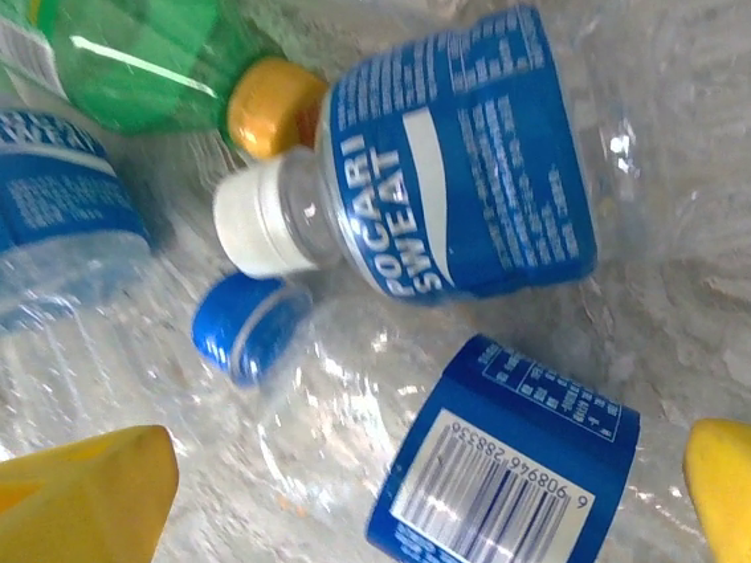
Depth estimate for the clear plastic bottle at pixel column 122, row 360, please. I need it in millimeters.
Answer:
About 193 mm from the camera.
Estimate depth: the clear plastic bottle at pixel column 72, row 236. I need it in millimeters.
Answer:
The clear plastic bottle at pixel column 72, row 236 sits about 146 mm away.
